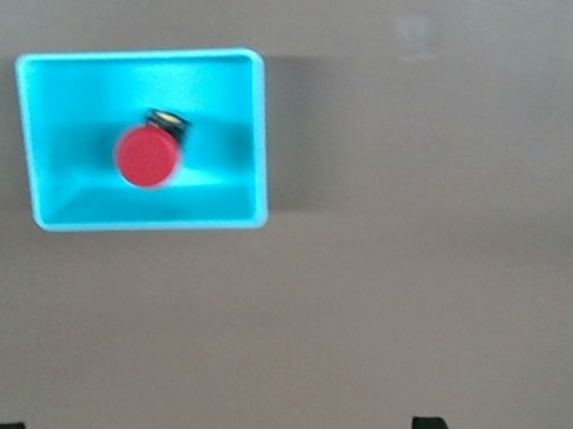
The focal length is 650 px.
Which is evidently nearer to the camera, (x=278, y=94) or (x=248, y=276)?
(x=278, y=94)

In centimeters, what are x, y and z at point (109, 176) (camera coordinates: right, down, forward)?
(-12.9, -2.8, 46.5)

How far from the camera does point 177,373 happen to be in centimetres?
51.2

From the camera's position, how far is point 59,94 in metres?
0.42

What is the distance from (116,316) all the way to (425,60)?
0.30 m

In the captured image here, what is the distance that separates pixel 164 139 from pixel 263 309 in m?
0.17

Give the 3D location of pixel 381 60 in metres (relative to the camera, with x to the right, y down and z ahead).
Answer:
(0.065, -0.106, 0.446)

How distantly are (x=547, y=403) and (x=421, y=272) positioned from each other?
154 mm

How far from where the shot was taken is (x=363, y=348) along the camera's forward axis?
50.9 cm

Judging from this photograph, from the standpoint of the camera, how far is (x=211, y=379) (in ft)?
1.69

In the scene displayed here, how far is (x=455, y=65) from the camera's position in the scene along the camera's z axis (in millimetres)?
447

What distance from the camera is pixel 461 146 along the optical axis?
464mm

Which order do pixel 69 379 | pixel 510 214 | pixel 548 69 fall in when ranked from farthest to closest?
pixel 69 379 → pixel 510 214 → pixel 548 69

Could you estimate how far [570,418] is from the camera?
20.89 inches

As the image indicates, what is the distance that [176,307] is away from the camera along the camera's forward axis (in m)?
0.50

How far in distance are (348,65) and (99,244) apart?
0.22 metres

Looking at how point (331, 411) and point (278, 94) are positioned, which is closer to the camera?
point (278, 94)

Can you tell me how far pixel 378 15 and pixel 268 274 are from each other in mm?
203

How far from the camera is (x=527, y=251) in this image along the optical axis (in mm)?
489

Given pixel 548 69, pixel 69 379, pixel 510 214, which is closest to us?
pixel 548 69

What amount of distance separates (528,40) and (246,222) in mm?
231

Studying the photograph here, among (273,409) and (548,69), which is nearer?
(548,69)

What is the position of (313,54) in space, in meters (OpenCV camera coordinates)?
(0.018, -0.110, 0.443)
